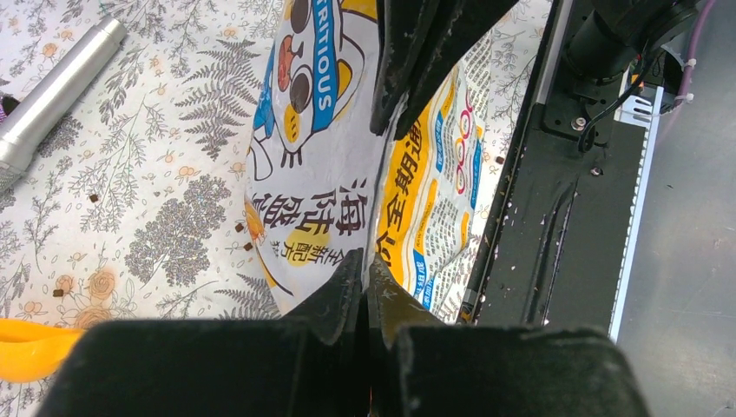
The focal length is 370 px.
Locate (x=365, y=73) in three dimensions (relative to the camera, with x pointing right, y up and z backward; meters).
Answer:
(-0.002, 0.065, -0.173)

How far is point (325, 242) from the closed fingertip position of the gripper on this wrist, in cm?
3.0

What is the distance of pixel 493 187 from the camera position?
0.391 meters

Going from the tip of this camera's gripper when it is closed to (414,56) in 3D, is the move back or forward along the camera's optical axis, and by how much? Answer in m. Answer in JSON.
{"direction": "back", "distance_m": 0.045}

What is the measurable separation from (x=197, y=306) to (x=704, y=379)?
478mm

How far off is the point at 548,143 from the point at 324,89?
0.969 feet

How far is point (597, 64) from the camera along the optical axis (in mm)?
381

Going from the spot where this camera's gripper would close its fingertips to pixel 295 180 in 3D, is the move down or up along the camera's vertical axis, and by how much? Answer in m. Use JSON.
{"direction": "up", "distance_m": 0.037}

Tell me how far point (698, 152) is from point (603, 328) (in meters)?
0.217

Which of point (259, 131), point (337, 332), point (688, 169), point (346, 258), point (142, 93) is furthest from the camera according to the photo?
point (142, 93)

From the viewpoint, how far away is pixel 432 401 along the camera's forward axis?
0.030 m

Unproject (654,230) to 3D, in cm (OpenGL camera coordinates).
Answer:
(28.5, -1.8, -37.0)

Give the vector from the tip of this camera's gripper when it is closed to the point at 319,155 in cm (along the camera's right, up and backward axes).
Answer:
(-2.4, 4.9, -4.9)

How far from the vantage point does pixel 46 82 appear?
406mm

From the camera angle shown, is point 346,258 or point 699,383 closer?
point 346,258

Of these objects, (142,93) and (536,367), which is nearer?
(536,367)

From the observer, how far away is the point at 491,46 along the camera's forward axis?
43.3cm

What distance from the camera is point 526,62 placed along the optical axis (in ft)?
1.401

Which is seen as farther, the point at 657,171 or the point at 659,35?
the point at 657,171

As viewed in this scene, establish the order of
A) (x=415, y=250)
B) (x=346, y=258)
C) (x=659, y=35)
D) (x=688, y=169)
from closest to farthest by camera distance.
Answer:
(x=346, y=258) < (x=415, y=250) < (x=659, y=35) < (x=688, y=169)

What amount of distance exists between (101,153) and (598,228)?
1.776ft

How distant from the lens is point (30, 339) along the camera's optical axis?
34.7cm

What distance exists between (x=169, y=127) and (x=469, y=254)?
0.360 metres

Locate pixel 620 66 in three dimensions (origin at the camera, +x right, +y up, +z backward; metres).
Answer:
(0.255, 0.148, -0.375)

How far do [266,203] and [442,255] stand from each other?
10.4 centimetres

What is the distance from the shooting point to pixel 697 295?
0.352m

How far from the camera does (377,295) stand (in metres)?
0.096
